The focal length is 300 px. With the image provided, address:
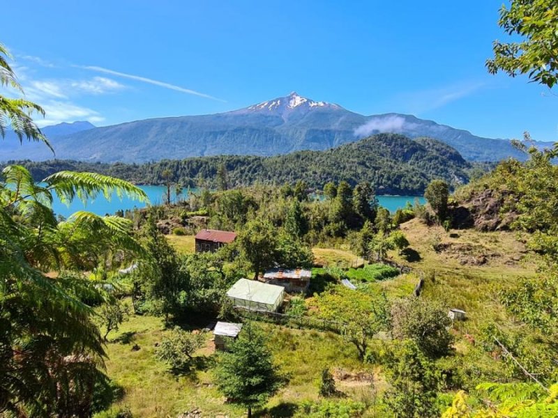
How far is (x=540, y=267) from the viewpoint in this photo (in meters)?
6.36

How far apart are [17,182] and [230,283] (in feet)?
70.1

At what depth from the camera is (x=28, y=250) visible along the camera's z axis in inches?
142

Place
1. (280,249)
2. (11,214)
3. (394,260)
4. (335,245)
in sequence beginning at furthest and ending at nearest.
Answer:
(335,245) > (394,260) > (280,249) > (11,214)

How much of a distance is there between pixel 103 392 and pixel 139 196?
12.6ft

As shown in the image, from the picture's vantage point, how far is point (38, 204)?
148 inches

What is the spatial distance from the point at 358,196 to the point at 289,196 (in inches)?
629

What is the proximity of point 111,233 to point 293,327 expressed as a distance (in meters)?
16.0

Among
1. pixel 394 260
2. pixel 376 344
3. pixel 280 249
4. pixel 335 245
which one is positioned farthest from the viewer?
pixel 335 245

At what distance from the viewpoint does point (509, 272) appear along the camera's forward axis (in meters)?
29.9

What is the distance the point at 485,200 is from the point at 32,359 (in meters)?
48.4

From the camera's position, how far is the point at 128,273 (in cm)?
2175

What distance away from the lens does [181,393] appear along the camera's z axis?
11.5m

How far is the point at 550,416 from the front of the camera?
81.4 inches

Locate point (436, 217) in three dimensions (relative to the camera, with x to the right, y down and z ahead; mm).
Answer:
(22389, 1236, 42438)

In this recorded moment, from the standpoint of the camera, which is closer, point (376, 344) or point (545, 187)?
point (545, 187)

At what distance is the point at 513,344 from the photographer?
24.6 feet

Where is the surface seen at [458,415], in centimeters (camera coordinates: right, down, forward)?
(156, 180, 261)

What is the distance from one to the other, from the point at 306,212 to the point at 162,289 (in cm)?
3429

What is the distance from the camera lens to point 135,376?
41.9 feet

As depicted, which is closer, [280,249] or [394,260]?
[280,249]

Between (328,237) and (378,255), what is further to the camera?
(328,237)

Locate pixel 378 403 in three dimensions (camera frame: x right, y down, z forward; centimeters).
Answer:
(308, 605, 929)
